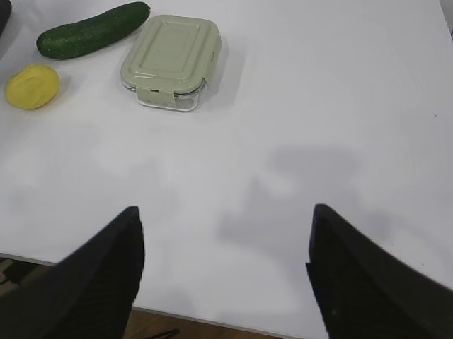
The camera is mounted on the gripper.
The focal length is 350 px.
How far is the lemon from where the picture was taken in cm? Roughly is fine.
43
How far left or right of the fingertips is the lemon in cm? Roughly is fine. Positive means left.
23
